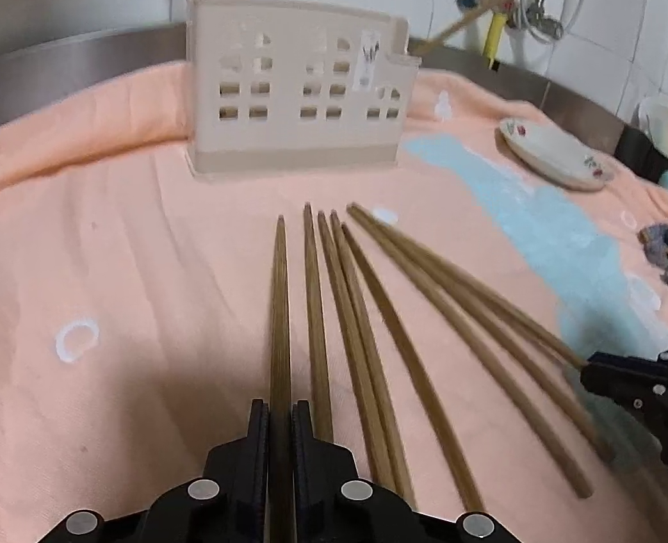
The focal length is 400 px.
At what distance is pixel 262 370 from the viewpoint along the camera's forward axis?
0.17 metres

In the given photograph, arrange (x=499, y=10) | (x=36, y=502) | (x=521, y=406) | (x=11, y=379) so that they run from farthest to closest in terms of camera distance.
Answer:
(x=499, y=10)
(x=521, y=406)
(x=11, y=379)
(x=36, y=502)

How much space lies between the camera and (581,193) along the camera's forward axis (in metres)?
0.44

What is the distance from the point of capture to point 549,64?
23.53 inches

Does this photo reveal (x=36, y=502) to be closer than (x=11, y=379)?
Yes

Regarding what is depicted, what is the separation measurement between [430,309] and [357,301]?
44 mm

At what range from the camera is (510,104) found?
0.54 metres

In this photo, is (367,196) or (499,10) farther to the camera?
(499,10)

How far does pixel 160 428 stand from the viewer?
13.4cm

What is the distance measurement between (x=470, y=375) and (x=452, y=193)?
209 millimetres

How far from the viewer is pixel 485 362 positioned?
0.20 m

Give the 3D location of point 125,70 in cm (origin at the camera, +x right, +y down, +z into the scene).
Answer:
(-18.0, -19.1, 29.0)

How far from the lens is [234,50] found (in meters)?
0.23

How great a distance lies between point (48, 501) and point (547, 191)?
0.52 m

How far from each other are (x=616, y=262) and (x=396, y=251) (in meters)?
0.26

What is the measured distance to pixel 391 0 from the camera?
400 millimetres

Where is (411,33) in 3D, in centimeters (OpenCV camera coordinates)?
(11.1, -31.2, 44.4)

